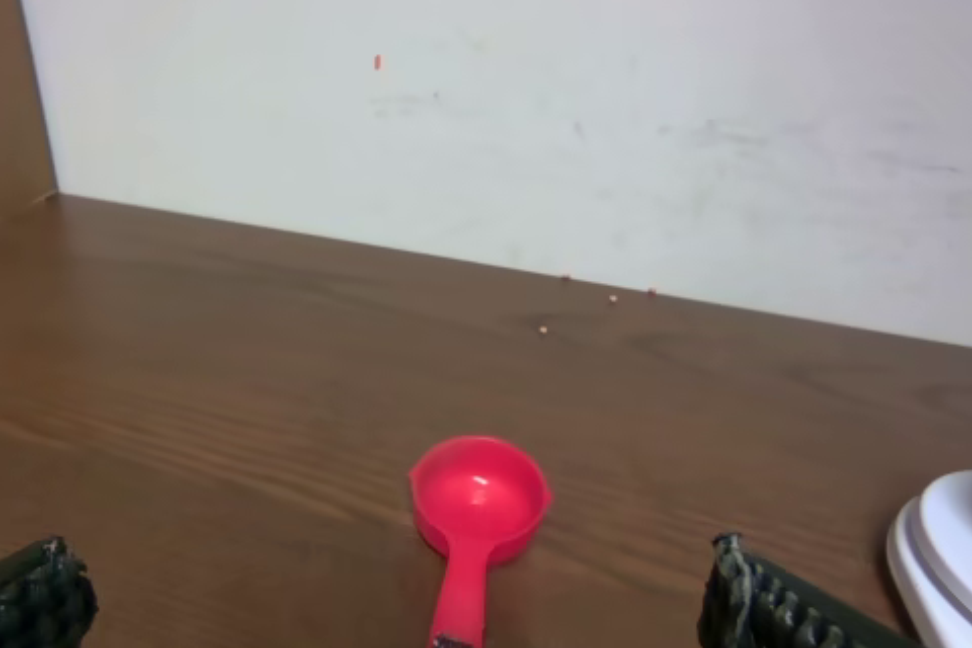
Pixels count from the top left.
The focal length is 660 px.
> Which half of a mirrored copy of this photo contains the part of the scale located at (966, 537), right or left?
left
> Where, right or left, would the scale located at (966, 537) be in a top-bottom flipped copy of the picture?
right
